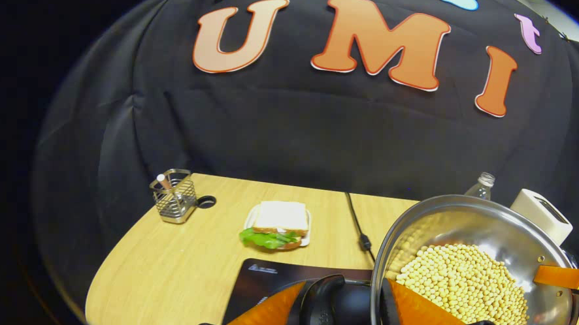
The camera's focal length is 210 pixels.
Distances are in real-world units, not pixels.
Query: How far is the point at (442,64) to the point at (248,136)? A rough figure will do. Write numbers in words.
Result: twenty-five inches
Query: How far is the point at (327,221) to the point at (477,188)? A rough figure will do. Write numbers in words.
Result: fourteen inches
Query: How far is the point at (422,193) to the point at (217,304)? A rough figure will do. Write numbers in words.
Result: twenty-eight inches
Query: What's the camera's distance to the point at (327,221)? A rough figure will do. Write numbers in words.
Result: nineteen inches
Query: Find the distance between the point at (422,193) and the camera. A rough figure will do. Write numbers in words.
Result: twenty-four inches
